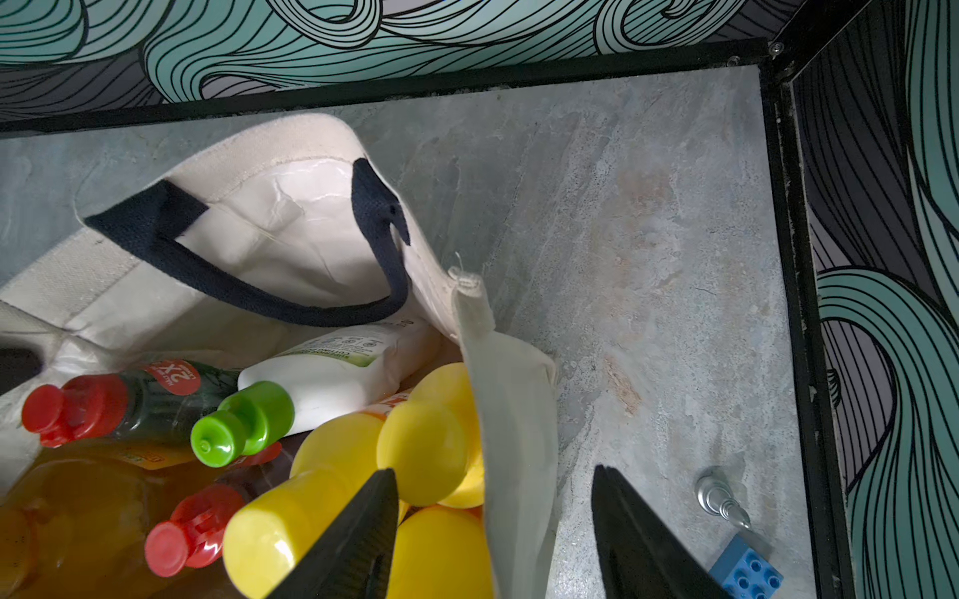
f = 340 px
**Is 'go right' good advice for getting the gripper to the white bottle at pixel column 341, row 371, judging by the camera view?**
No

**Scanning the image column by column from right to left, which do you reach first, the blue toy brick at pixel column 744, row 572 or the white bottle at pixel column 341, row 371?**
The blue toy brick

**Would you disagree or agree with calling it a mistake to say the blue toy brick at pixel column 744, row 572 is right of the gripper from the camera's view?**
Disagree

